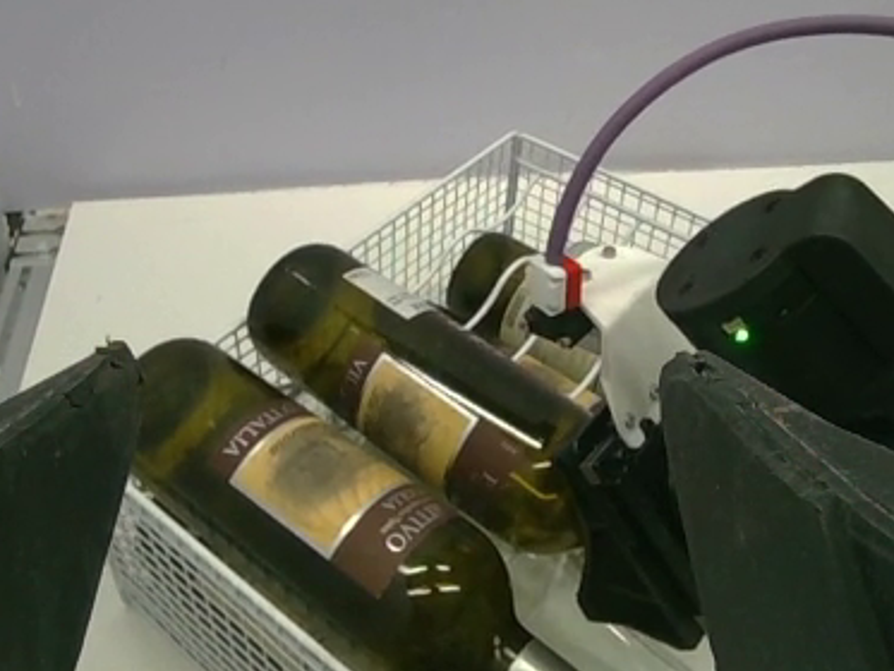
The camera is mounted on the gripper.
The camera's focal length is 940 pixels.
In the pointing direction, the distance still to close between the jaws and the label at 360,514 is 0.08 m.
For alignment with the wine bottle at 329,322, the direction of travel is left.
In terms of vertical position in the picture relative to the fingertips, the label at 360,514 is further down.
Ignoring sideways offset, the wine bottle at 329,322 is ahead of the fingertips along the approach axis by 0.20 m.
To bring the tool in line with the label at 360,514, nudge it left.
